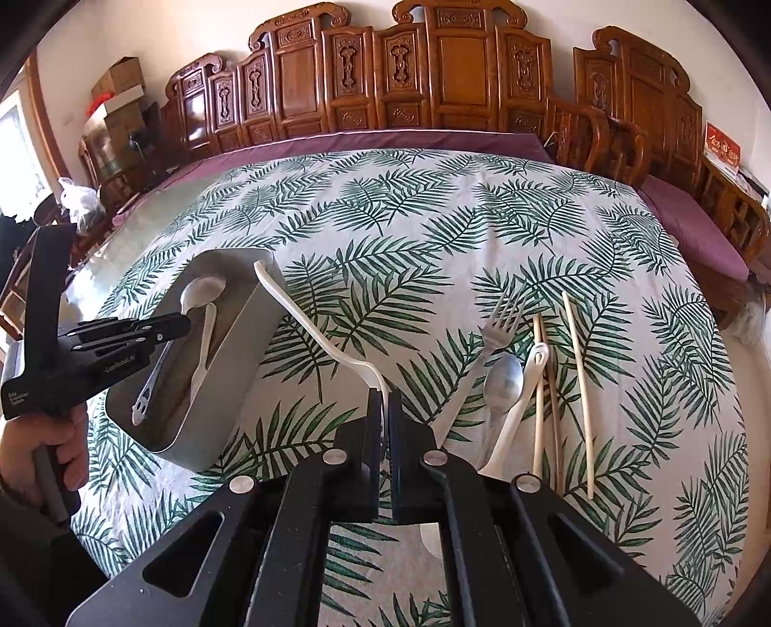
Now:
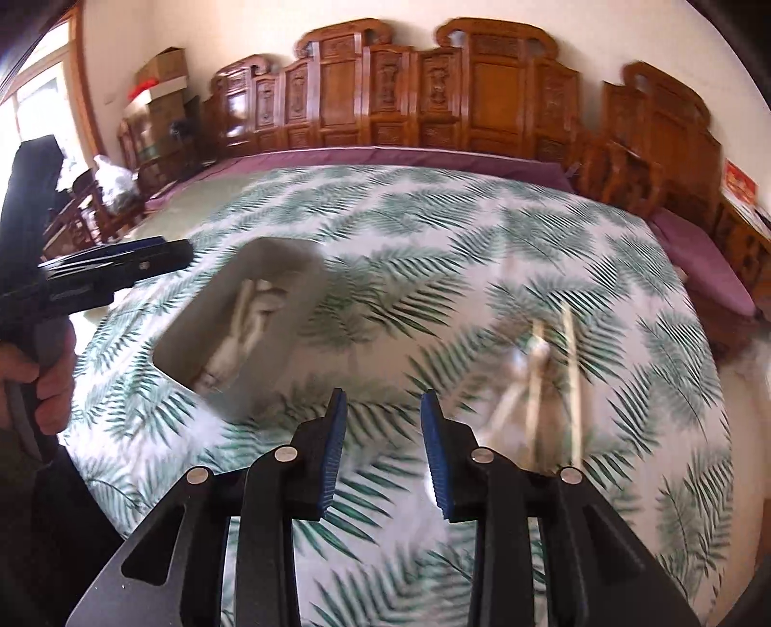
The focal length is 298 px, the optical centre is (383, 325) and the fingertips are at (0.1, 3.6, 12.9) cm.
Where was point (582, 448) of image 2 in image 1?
[596, 467]
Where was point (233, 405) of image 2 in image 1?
[195, 452]
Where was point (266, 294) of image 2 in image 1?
[218, 315]
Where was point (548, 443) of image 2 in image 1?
[557, 468]
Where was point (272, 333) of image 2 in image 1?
[225, 364]
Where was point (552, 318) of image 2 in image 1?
[549, 311]
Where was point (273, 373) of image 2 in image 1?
[233, 412]
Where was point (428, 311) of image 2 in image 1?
[403, 318]
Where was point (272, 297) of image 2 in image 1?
[225, 318]
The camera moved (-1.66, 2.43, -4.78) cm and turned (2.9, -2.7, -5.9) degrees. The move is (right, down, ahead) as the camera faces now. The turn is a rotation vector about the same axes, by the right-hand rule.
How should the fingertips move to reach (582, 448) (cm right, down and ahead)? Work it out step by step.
Same point in image 1: (596, 467)
Lens distortion: too large to triangulate
Depth ≈ 19.5 cm
Right of the camera ≈ 16.9 cm
Down from the camera ≈ 10.4 cm
From the fingertips = (right, down, depth) − fingertips = (16.9, 10.4, 19.5) − (0.1, 3.6, 12.9) = (16.8, 6.8, 6.6) cm
If I closed now, would that point be between the fingertips? no
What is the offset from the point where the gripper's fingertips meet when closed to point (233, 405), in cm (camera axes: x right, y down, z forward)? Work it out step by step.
Same point in image 1: (195, 452)
Lens distortion: too large to triangulate
Depth ≈ 22.2 cm
Right of the camera ≈ -12.6 cm
Down from the camera ≈ 6.7 cm
From the fingertips = (right, down, depth) − fingertips = (-12.6, 6.7, 22.2) − (0.1, 3.6, 12.9) = (-12.7, 3.1, 9.3) cm
If I closed now, would that point be between the fingertips? no
